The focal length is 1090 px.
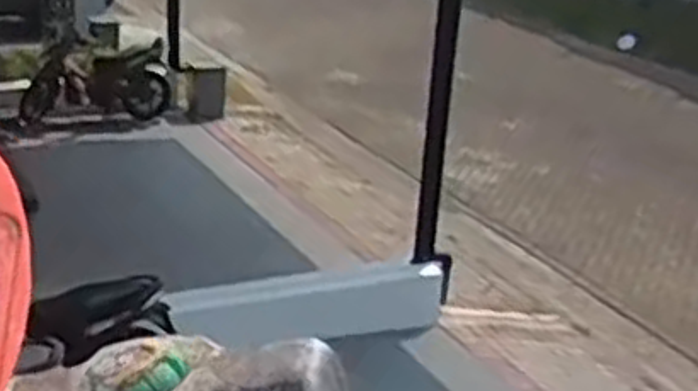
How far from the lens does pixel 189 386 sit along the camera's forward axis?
266 mm

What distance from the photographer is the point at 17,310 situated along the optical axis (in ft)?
0.90

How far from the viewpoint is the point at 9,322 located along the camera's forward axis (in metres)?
0.27

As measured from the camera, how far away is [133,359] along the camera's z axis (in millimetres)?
267

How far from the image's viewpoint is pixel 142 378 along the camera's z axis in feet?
0.86
